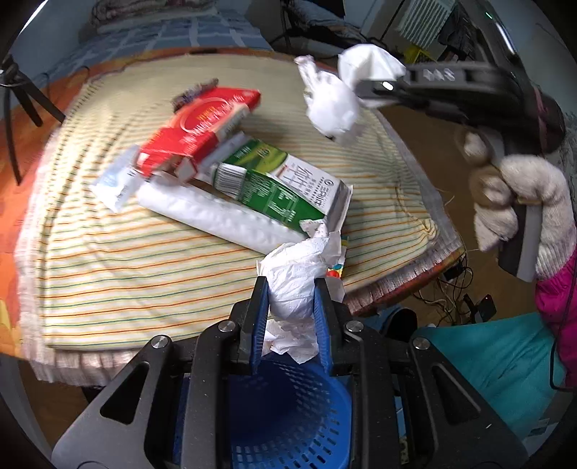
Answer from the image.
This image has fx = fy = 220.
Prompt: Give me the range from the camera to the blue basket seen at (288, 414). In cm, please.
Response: Looks like 33.0 cm.

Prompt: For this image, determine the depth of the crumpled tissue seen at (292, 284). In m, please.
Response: 0.112 m or so.

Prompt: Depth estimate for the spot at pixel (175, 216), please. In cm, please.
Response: The depth is 18.0 cm.

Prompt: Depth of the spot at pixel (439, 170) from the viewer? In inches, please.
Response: It's 44.7 in away.

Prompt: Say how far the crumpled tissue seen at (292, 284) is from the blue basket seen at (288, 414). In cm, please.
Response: Straight line: 40.8 cm.

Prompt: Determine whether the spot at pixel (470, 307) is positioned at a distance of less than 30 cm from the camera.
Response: No

